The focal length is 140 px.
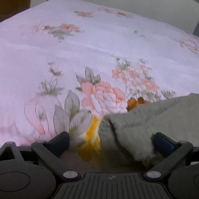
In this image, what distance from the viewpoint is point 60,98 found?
0.563 feet

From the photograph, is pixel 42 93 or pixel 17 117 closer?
pixel 17 117

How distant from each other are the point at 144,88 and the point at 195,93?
104 mm

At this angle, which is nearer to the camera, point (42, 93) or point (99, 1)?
point (42, 93)

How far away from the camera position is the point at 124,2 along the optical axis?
1.194m

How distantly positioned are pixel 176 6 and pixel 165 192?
5.791ft

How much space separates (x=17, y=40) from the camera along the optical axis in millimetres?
255

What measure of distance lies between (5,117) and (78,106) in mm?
89

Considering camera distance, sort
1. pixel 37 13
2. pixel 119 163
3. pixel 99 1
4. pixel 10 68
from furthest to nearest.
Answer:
pixel 99 1 → pixel 37 13 → pixel 10 68 → pixel 119 163

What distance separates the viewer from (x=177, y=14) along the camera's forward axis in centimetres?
123.0

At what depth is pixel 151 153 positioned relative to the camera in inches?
4.72

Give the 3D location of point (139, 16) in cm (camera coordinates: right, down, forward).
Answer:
(25.7, -57.0, 82.2)

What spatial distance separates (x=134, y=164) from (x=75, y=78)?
14.0 cm

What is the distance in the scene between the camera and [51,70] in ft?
0.679

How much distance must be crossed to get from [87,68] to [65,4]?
0.654 metres

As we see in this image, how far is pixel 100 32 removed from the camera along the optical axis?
1.209 feet

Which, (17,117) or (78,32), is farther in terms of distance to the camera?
(78,32)

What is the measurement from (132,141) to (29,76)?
0.163 meters

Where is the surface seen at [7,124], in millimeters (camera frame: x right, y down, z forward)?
(-100, 26, 129)

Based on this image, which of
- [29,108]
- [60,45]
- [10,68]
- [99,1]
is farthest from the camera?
[99,1]

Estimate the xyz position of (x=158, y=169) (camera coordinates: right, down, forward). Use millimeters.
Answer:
(31, 37, 65)

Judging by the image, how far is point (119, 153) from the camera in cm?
13.1

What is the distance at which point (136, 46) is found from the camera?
0.340m
